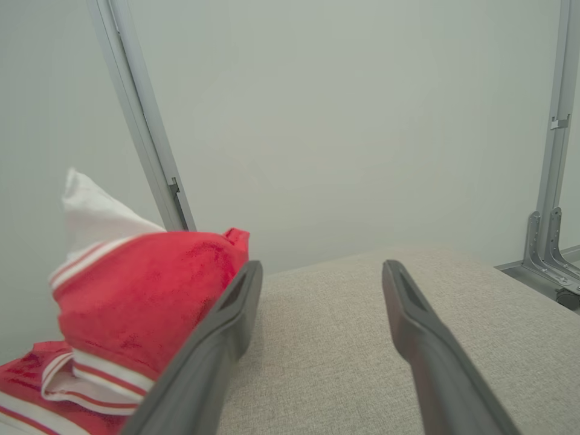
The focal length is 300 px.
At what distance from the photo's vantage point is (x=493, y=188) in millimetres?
768

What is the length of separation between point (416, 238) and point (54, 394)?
775 millimetres

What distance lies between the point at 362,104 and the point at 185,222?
0.496m

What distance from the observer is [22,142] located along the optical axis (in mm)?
653

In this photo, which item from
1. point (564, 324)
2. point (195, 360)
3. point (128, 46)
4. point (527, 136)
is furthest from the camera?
point (527, 136)

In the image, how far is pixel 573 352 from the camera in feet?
0.727

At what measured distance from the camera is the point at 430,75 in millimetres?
686

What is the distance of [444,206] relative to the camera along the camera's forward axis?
771 millimetres

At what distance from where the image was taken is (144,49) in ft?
2.091

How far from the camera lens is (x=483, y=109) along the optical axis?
71.4 cm

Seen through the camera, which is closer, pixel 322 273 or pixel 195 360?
pixel 195 360

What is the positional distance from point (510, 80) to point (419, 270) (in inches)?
24.50

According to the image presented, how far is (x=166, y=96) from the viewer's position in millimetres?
661

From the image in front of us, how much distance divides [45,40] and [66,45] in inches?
1.49

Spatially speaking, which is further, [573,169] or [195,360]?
[573,169]

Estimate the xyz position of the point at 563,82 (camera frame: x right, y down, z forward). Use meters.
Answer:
(0.680, -0.340, 0.695)

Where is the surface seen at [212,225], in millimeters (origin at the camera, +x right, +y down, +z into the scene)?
(-183, 21, 729)
